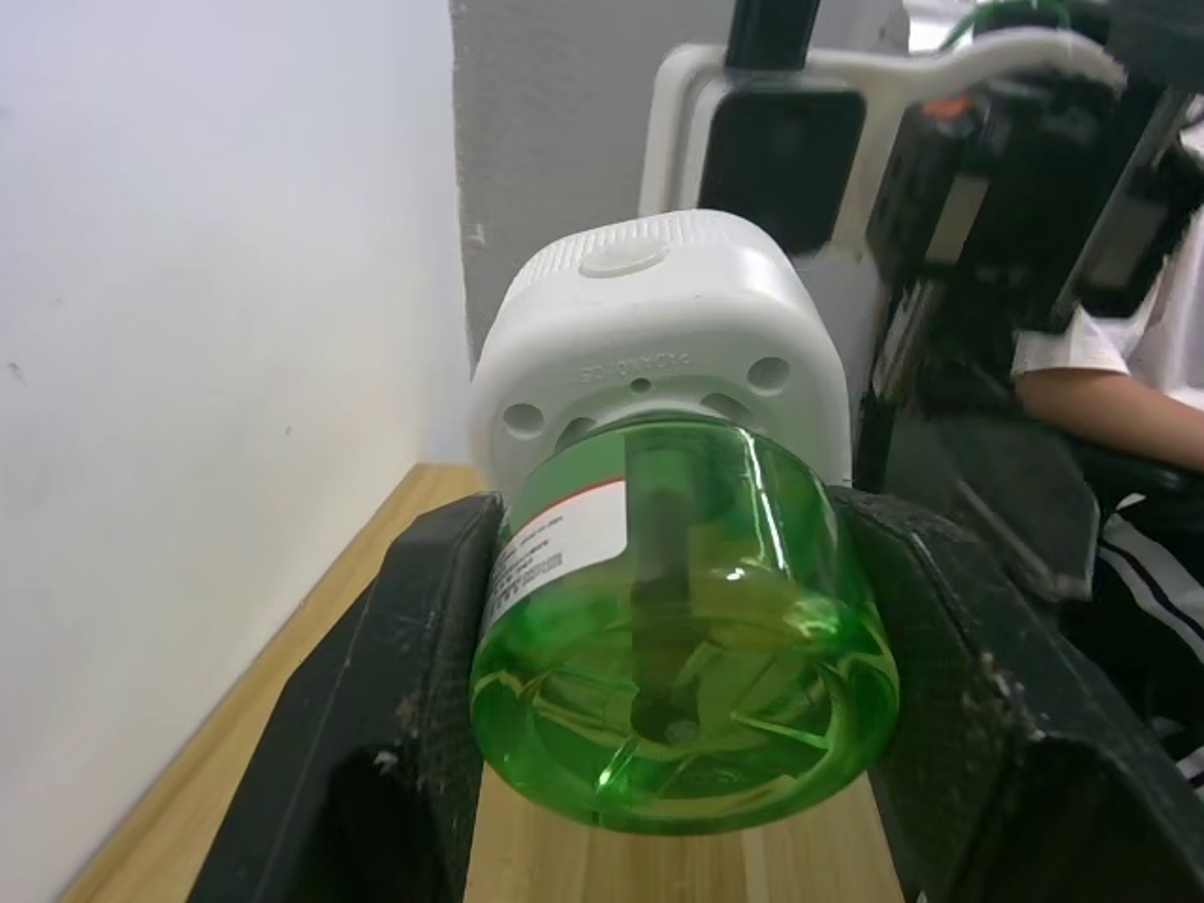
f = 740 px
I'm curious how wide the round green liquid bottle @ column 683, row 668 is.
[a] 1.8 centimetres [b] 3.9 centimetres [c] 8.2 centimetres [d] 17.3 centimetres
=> b
